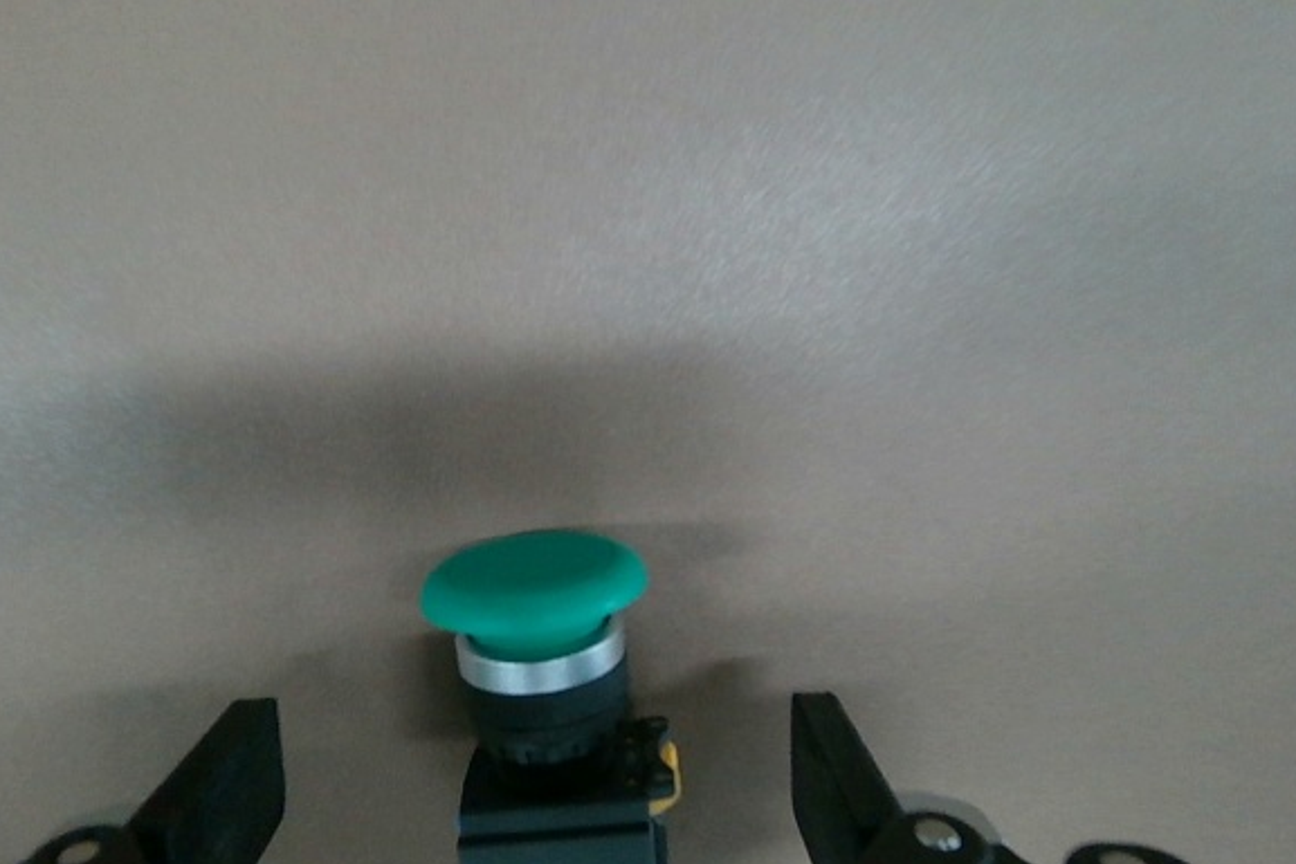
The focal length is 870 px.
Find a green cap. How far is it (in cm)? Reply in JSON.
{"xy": [531, 595], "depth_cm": 14.5}
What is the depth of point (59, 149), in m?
0.165
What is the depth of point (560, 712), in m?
0.144
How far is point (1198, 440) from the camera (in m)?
0.163
